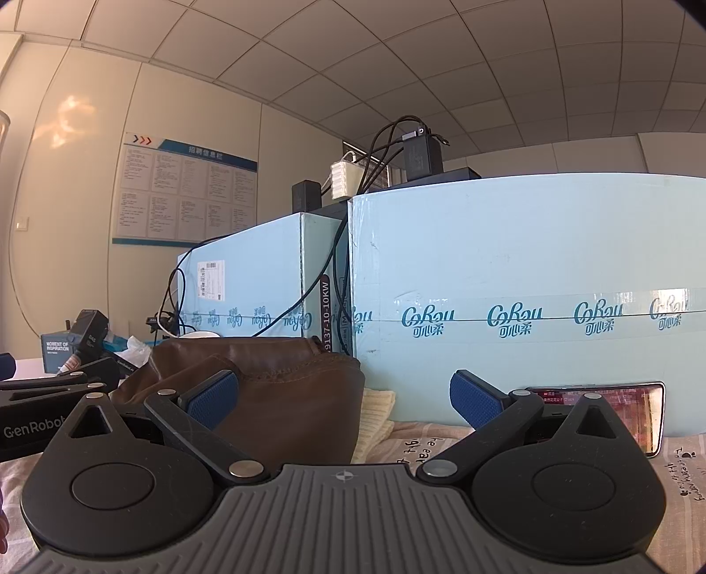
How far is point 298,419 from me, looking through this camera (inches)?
8.9in

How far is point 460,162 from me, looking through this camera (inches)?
152.8in

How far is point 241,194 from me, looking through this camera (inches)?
98.1in

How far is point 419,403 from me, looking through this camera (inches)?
12.8in

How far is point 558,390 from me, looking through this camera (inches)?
9.9in

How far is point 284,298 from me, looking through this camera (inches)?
17.6in

